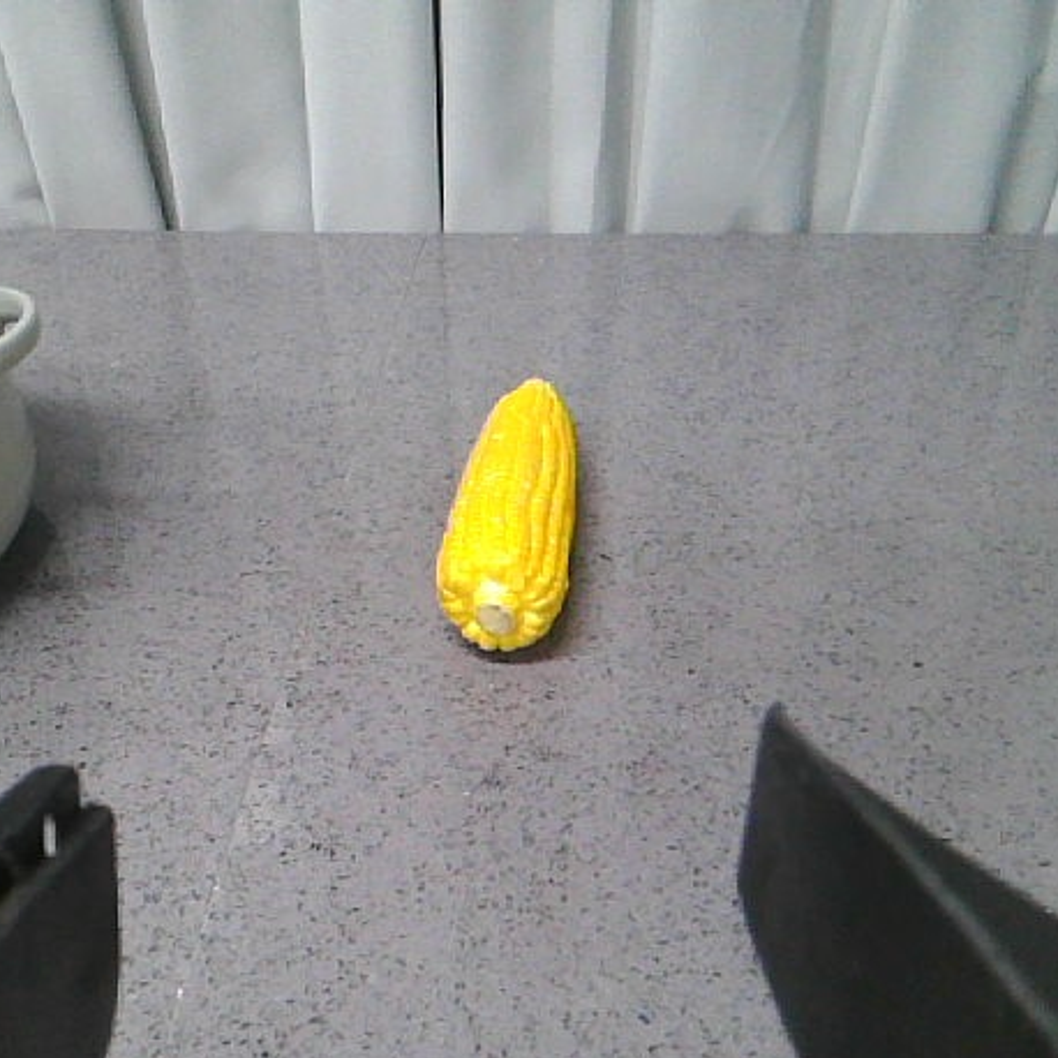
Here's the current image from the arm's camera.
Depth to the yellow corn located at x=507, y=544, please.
Around 0.423 m

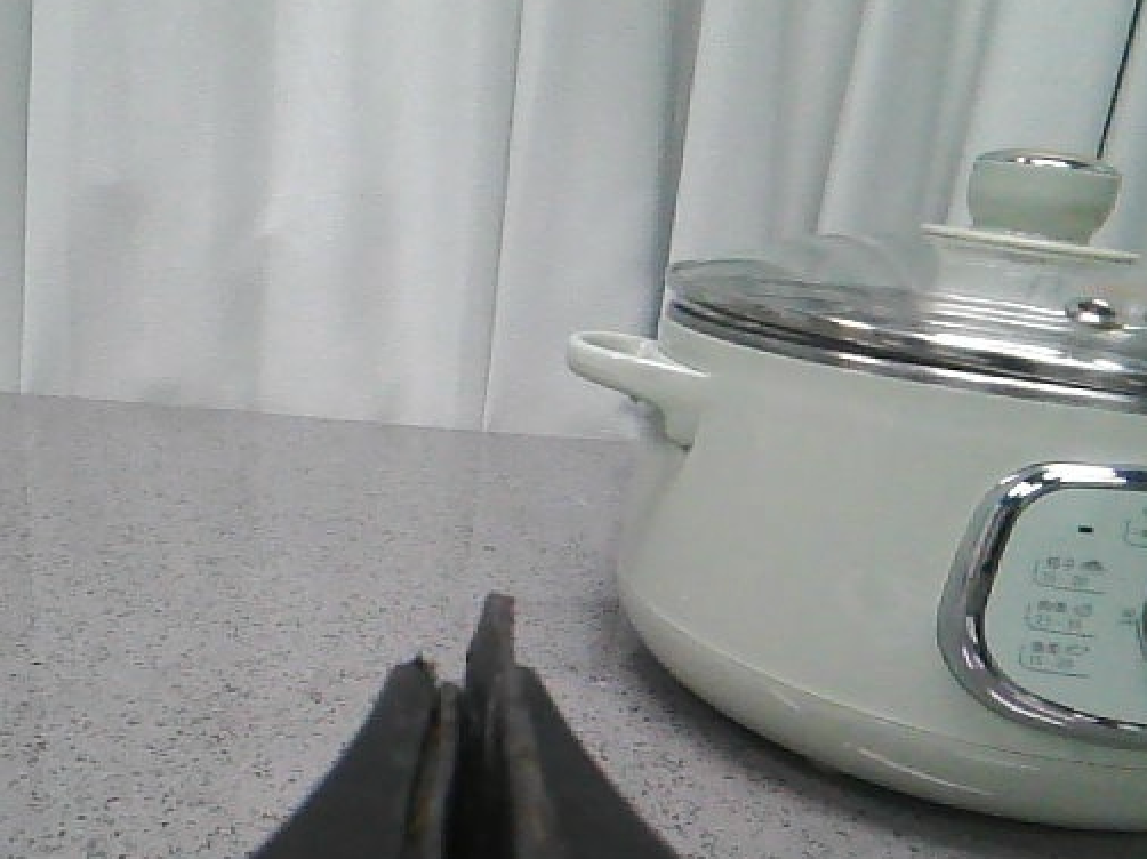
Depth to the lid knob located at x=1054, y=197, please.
Around 0.366 m

